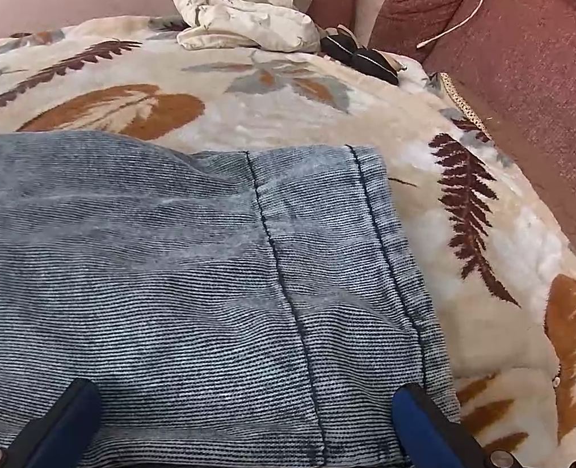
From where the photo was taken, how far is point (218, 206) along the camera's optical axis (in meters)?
0.162

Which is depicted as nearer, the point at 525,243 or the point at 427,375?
the point at 427,375

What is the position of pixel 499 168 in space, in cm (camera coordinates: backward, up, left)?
(-31.1, 7.4, -22.0)

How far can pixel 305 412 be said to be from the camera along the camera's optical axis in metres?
0.099

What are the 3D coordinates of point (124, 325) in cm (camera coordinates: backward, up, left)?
(-10.6, -3.0, 5.5)

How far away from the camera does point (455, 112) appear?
391mm

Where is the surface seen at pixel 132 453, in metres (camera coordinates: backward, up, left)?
(-0.077, -0.062, 0.043)

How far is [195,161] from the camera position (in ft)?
0.595

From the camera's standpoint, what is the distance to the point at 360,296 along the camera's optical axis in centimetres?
13.8

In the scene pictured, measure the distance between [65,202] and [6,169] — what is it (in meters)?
0.046

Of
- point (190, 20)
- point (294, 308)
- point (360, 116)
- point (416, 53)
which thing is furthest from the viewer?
point (416, 53)

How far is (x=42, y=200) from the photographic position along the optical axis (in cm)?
12.9

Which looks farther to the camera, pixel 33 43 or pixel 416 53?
pixel 416 53

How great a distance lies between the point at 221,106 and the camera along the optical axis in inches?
10.45

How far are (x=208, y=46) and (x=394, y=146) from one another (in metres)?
0.254

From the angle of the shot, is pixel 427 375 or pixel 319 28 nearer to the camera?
pixel 427 375

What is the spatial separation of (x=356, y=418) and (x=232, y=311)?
0.057 meters

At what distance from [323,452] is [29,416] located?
9.6 cm

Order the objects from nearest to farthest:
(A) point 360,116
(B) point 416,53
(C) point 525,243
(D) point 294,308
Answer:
(D) point 294,308, (C) point 525,243, (A) point 360,116, (B) point 416,53

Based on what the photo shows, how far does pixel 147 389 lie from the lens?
95 mm

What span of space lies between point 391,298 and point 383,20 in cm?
58.6

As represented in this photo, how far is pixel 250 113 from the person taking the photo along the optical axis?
26.8 centimetres

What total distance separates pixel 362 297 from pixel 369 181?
62 mm
